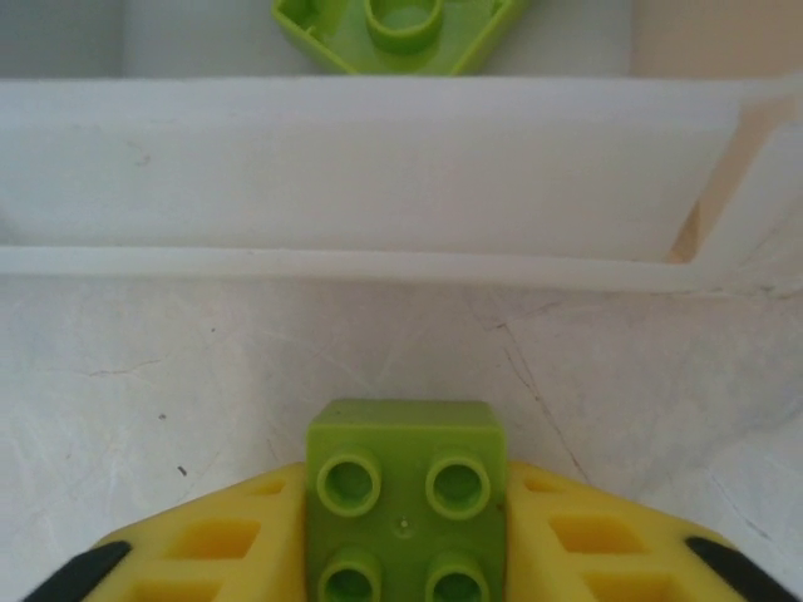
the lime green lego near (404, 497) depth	77 millimeters
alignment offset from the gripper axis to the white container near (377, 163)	4 millimeters left / 62 millimeters up
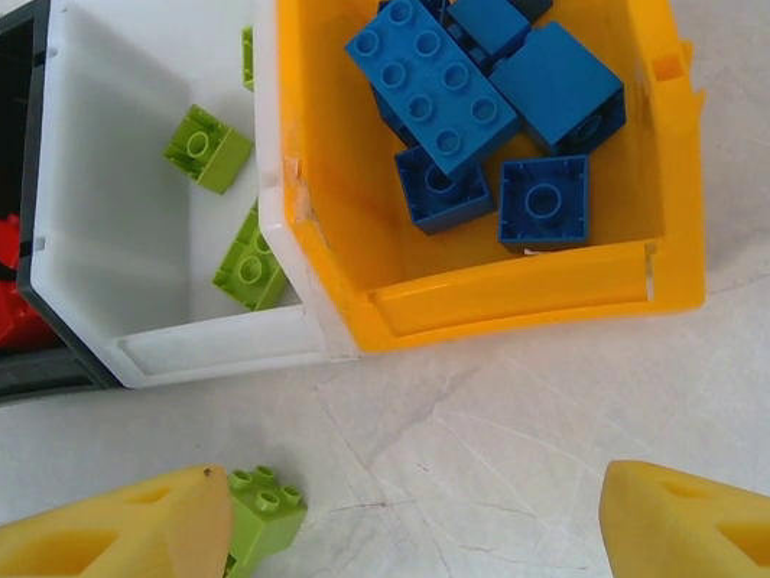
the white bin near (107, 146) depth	264 millimeters
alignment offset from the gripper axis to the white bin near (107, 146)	142 millimeters left / 12 millimeters up
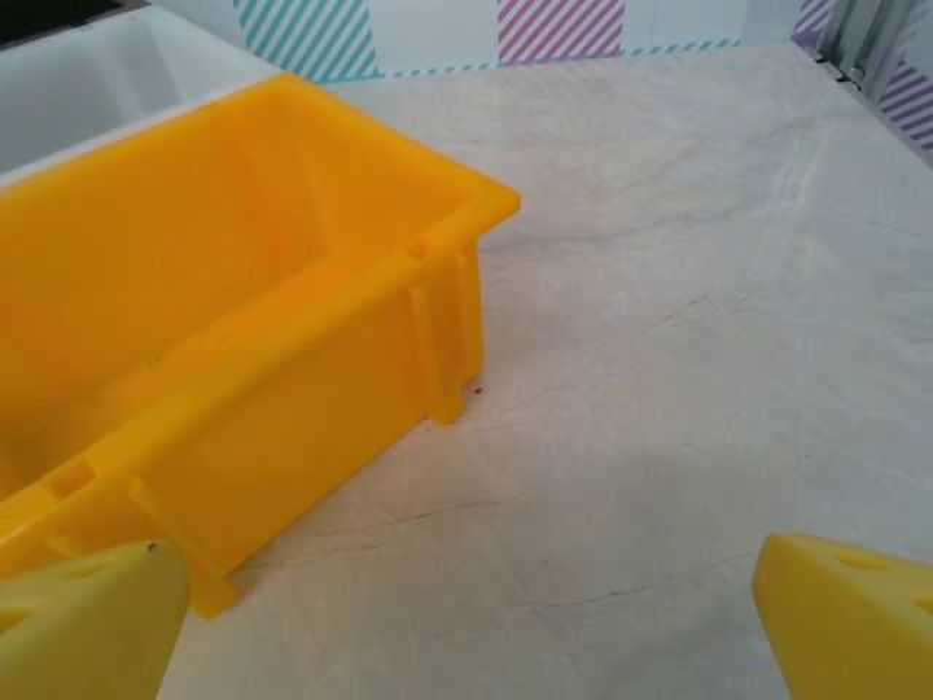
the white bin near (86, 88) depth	269 millimeters
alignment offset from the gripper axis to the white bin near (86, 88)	180 millimeters left / 66 millimeters up
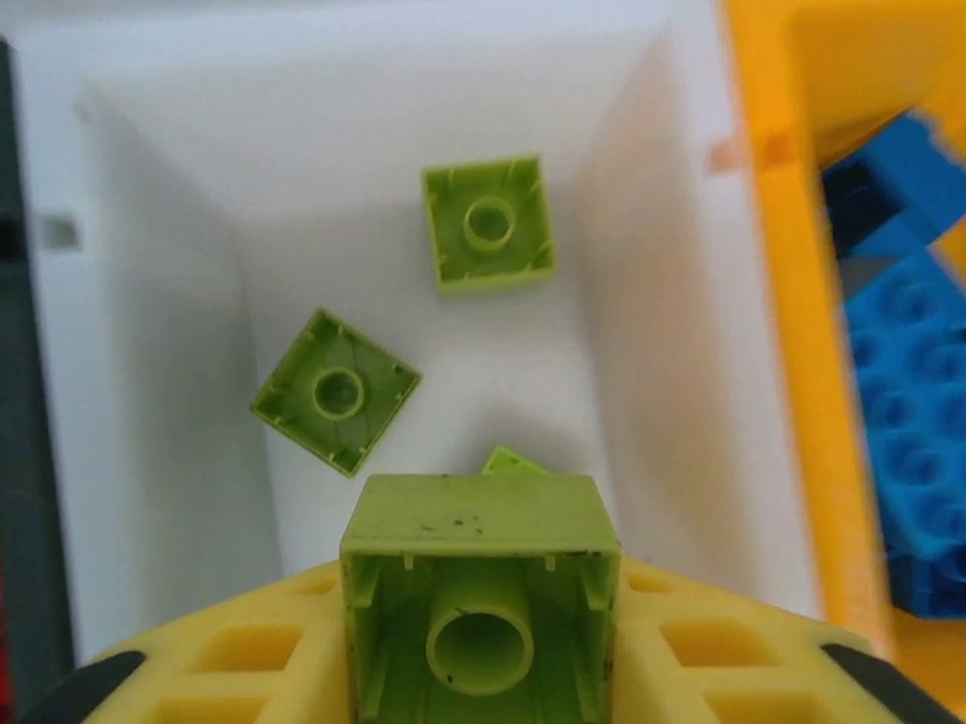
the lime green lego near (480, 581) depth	74 millimeters
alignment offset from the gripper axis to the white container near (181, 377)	62 millimeters left / 15 millimeters up
